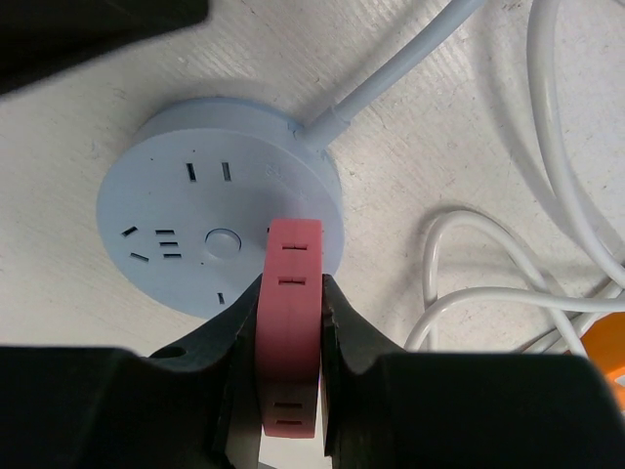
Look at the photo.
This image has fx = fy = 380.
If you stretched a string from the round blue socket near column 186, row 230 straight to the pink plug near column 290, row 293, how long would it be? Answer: 71 mm
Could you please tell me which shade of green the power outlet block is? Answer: The power outlet block isn't green; it is a pale blue-grey.
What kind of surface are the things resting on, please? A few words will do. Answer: A pale, speckled flat surface
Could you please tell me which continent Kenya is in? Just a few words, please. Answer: In Africa
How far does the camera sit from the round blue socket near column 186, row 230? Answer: 153 mm
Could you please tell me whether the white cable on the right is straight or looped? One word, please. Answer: Looped
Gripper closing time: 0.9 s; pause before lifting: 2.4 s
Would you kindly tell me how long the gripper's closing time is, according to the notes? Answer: The gripper's closing time is 0.9 s.
